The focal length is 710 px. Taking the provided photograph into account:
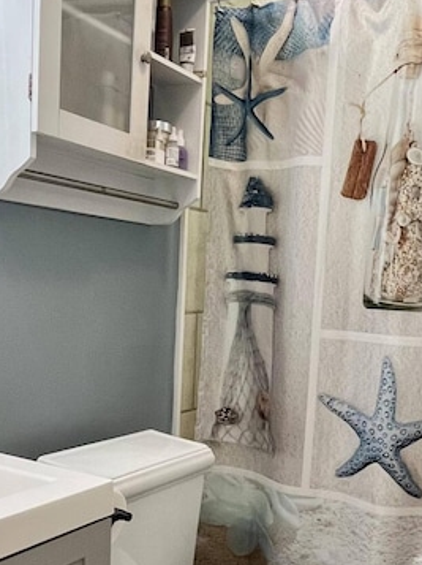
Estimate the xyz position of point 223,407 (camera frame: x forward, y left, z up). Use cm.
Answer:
(207, -4, -37)

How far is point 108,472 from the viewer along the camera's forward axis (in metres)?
1.48

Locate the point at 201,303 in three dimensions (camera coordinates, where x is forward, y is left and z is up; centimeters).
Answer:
(212, 3, -7)

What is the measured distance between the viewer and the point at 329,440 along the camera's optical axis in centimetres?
189

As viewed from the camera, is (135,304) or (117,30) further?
(135,304)

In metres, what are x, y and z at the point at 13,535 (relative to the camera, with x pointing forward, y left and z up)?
(0.96, 0.27, -0.35)

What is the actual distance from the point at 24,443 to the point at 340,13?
4.35ft

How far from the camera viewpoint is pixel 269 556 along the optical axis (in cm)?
197

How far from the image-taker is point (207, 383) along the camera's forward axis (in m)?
2.09

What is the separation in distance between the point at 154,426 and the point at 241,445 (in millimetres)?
262

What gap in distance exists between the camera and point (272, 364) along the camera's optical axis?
6.58 feet

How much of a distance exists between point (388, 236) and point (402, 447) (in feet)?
1.78

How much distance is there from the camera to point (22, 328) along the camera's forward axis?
1594 millimetres

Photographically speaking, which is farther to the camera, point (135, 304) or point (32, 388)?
point (135, 304)

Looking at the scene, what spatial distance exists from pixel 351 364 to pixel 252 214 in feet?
1.69

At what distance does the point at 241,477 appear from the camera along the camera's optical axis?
2044mm

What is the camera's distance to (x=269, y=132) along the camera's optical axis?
204cm

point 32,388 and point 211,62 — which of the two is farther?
point 211,62

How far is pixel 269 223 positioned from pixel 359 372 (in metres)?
0.49

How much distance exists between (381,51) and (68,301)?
1.00 m

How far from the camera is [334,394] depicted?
1885 millimetres
